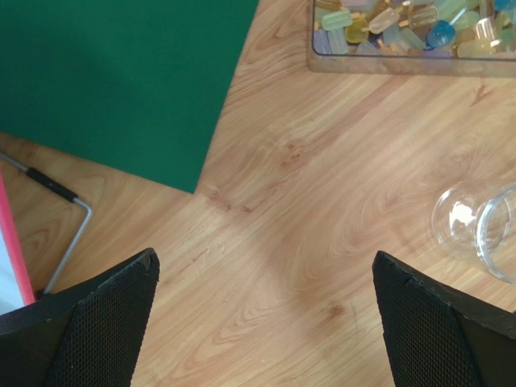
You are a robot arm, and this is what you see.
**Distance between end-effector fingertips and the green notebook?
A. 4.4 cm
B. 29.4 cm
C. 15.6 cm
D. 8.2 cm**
B.

